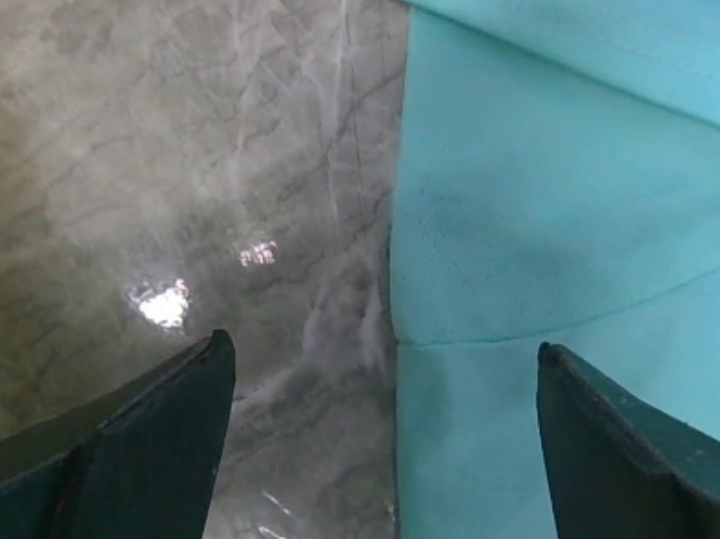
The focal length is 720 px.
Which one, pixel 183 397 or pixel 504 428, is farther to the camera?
pixel 504 428

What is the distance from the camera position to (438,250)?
0.186 m

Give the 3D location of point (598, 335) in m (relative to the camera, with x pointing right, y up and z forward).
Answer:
(0.065, -0.018, 0.191)

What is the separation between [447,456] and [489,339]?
0.110ft

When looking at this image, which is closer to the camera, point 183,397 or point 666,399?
point 183,397

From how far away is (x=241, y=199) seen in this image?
0.183 m

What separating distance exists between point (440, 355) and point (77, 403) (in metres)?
0.093

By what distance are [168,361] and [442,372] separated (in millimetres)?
83

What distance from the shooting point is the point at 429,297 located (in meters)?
0.187

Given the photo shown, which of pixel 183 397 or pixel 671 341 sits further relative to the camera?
pixel 671 341

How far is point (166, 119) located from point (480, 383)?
0.345ft

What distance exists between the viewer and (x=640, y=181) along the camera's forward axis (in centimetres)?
18.7

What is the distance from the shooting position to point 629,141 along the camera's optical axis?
18.6 cm

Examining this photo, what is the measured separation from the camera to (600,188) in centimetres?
18.7

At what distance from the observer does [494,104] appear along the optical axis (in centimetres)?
18.4

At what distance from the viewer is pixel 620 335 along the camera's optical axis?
0.191 meters

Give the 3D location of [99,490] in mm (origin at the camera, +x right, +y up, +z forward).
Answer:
(-32, -27, 89)

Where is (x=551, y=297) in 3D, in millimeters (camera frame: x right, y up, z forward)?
(52, -8, 189)

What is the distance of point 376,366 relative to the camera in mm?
188

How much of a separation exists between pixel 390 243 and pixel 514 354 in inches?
1.77

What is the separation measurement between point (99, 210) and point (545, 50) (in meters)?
0.119
